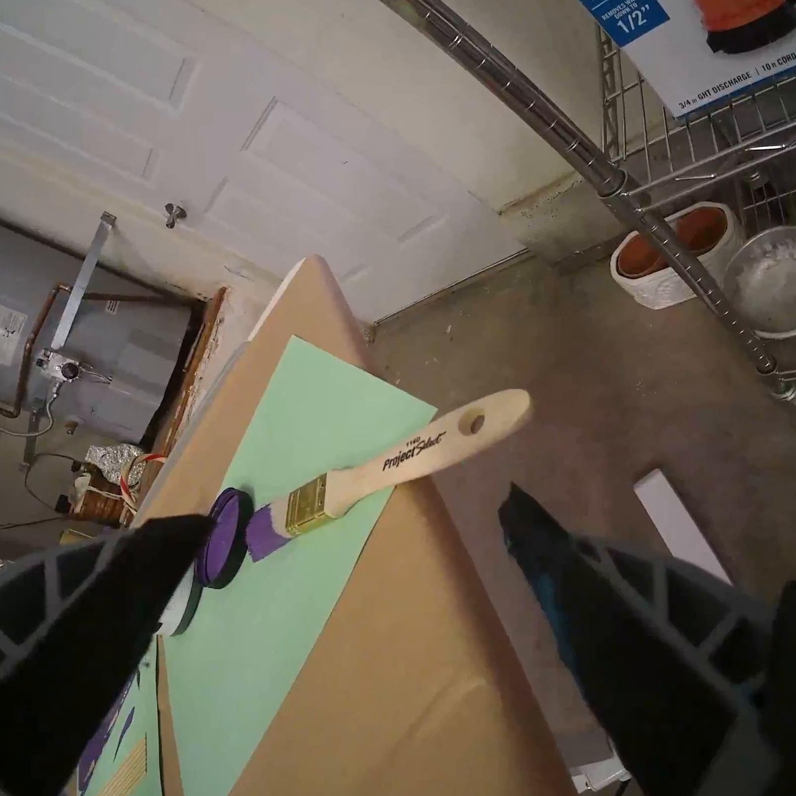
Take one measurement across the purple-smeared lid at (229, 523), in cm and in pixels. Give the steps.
True size ~ 6.9 cm
Endpoints: (213, 588), (239, 489)
Apparent size = sqrt((239 - 213)**2 + (588 - 489)**2) = 102 px
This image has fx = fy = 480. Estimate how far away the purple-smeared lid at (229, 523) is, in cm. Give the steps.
Depth = focal length * true size / apparent size = 480 * 6.9 / 102 = 32.5 cm
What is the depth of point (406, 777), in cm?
14.3
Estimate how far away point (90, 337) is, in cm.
162.9
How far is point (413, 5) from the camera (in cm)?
29.5
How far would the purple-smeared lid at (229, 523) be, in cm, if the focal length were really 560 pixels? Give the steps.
Depth = focal length * true size / apparent size = 560 * 6.9 / 102 = 37.9 cm
